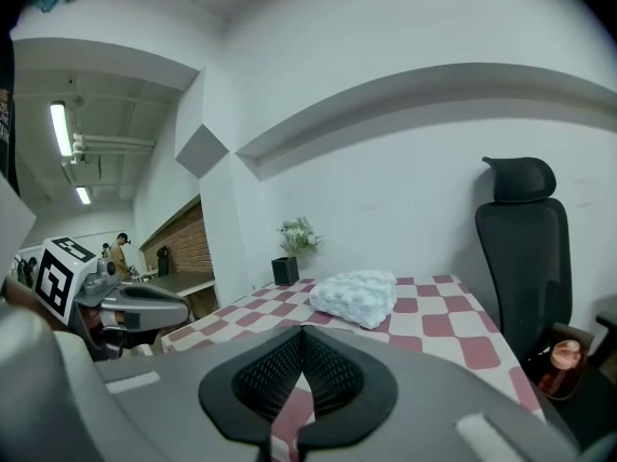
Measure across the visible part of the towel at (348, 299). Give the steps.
Actual span: about 22.3 cm
Edge pixels: (309, 299), (396, 299)
Apparent span = 396 - 309 = 87 px
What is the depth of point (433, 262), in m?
0.536
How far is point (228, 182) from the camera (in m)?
0.806
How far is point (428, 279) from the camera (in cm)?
48.7
